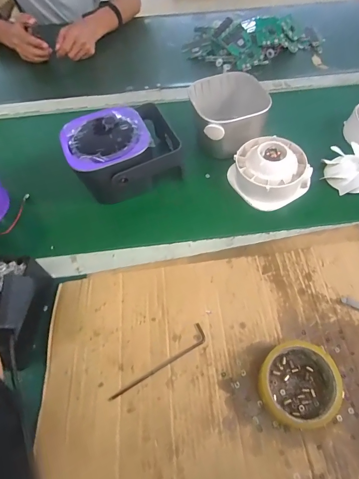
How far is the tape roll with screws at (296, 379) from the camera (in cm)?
35.5
